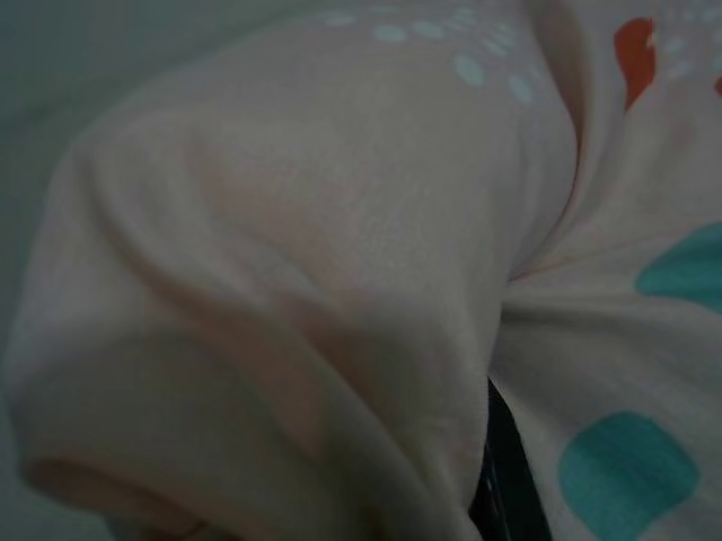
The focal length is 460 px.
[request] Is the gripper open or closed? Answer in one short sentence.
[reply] I can't tell, because the gripper's jaws aren't clearly visible.
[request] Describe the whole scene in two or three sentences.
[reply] Pale pinkish fabric with teal, orange-red and white shapes printed on it fills most of the view, bunched into folds. A narrow dark object shows from between the folds near the bottom. The light is dim, and a plain grey-green surface is visible at the left and top left.
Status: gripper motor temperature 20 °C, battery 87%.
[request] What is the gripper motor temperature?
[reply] 20 °C
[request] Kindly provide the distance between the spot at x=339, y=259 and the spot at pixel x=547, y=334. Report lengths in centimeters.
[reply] 5.5
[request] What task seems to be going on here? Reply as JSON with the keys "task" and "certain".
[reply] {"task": "handling a piece of soft fabric", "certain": false}
